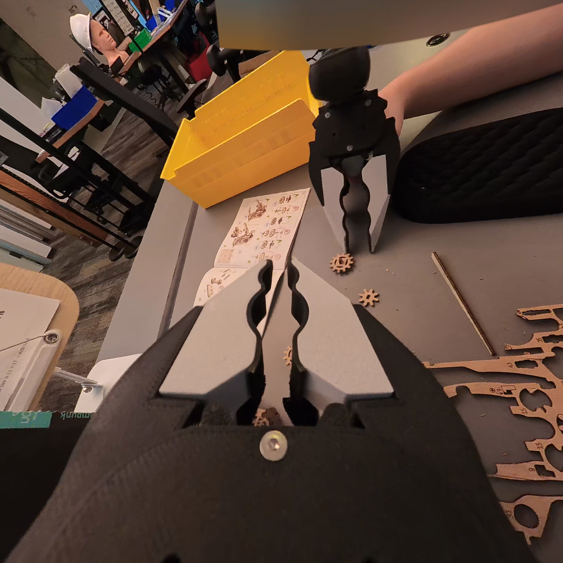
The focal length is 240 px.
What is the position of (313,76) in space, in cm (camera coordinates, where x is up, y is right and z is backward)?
(15.4, 2.4, -17.7)

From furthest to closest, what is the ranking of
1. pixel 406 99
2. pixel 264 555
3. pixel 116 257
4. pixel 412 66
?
pixel 116 257, pixel 412 66, pixel 406 99, pixel 264 555

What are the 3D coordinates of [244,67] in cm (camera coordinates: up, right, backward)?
(57.6, -10.1, -63.6)

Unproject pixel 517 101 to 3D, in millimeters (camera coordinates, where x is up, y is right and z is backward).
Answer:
(219, 288, -287)

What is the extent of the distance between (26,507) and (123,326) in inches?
12.23

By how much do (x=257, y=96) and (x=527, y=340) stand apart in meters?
0.587

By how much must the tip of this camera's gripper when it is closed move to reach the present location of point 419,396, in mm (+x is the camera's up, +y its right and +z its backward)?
(-45, 38, 90)

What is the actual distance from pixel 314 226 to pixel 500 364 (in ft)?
0.814

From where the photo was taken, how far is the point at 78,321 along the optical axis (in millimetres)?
2069

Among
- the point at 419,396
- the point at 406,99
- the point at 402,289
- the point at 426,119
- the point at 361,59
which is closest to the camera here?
the point at 419,396

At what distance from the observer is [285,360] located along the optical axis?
271mm

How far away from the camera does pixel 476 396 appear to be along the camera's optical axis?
0.607 ft

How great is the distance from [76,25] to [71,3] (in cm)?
490.1

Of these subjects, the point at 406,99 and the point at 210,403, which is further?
the point at 406,99

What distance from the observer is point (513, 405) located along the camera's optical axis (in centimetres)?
17.4

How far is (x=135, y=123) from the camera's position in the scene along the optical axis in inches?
181.06

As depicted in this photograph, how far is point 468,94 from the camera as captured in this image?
305 mm

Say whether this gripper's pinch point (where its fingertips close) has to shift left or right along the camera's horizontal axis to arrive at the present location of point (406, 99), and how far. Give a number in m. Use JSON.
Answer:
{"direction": "right", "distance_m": 0.160}

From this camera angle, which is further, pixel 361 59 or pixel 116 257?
pixel 116 257

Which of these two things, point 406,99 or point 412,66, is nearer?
point 406,99

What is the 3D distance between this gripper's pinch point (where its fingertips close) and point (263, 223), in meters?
0.264

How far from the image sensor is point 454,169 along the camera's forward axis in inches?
10.33

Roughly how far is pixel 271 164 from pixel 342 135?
0.633 ft

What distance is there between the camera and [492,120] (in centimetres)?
29.0

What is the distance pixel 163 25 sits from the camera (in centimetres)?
301.1

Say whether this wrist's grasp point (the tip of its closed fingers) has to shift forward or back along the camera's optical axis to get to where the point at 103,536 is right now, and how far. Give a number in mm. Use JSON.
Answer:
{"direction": "back", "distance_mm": 113}

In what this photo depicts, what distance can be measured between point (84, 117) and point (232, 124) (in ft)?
6.158
